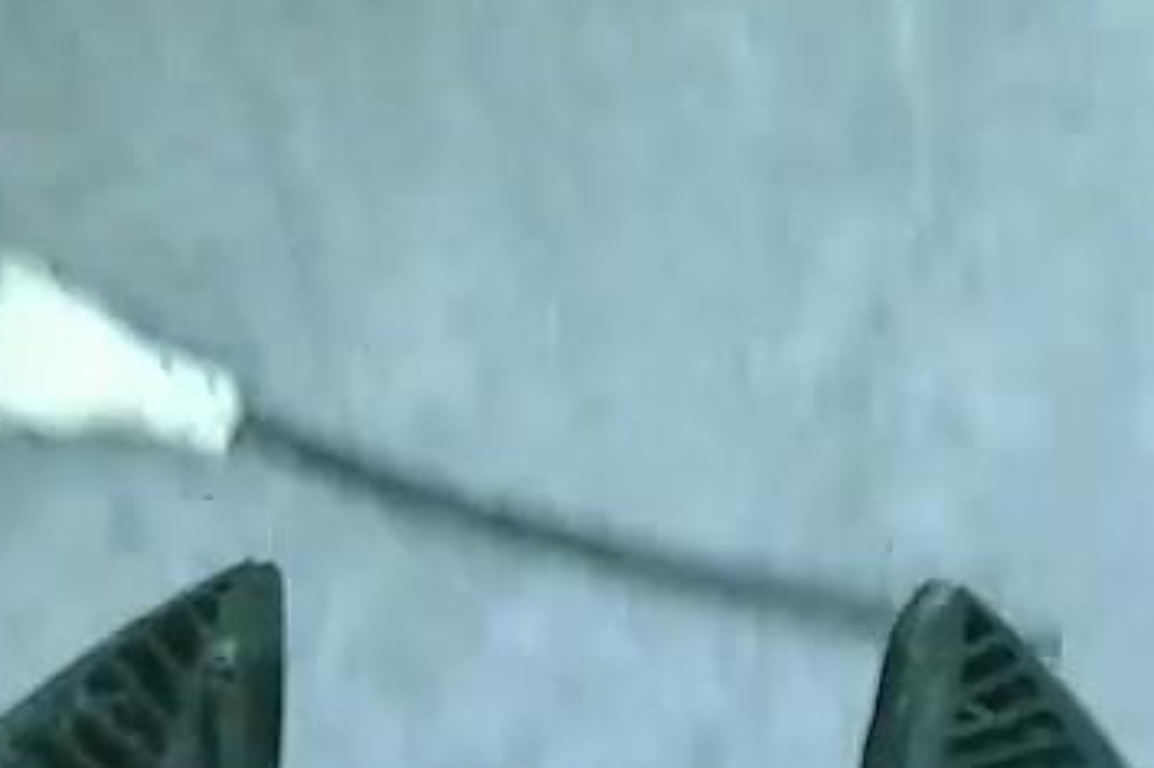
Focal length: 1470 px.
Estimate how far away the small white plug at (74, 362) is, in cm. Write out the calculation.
Real span ≈ 2.3 cm
Opposite edges: (67, 437), (82, 291)
Apparent span = √((82 − 67)² + (437 − 291)²) = 147 px
Depth = focal length × real span / apparent span = 1470 × 2.3 / 147 = 23.0 cm
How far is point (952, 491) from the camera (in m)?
0.23
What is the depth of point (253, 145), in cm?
23.2
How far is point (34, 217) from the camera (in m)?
0.23
